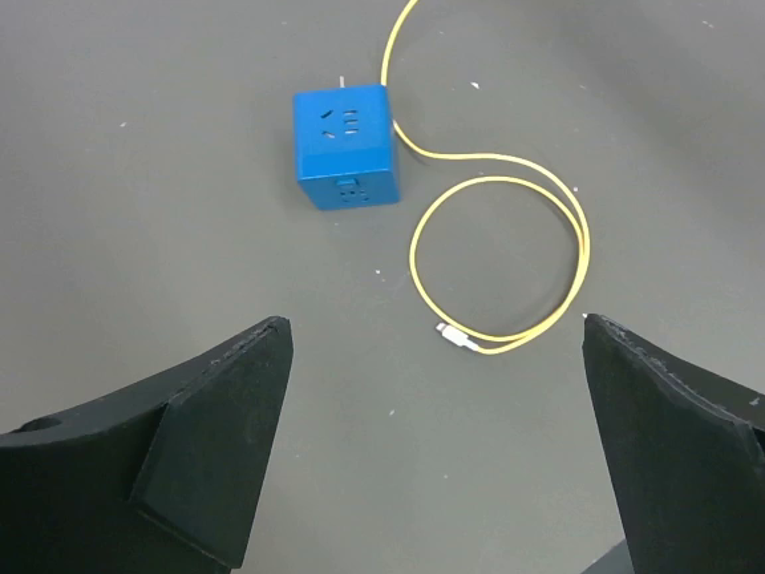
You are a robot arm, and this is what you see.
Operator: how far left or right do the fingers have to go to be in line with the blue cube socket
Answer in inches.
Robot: Roughly 2.1 in to the left for the blue cube socket.
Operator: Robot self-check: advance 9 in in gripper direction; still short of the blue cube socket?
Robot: Nope
